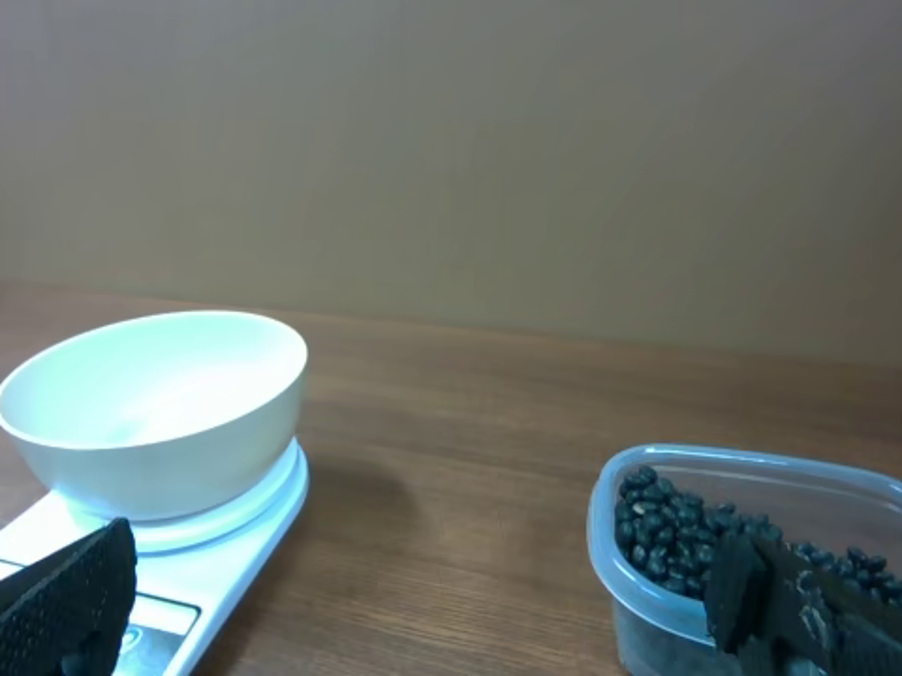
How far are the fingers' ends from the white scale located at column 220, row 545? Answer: approx. 26.9 cm
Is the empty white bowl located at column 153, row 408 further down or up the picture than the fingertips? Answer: up
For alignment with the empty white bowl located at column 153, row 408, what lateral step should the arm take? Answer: left: 18.7 cm
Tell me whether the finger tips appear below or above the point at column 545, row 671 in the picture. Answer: above
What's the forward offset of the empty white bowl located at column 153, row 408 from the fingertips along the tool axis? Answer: approx. 27.5 cm
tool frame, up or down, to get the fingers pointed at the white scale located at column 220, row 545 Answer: down
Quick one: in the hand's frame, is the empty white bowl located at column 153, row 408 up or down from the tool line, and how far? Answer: down: 14.0 cm
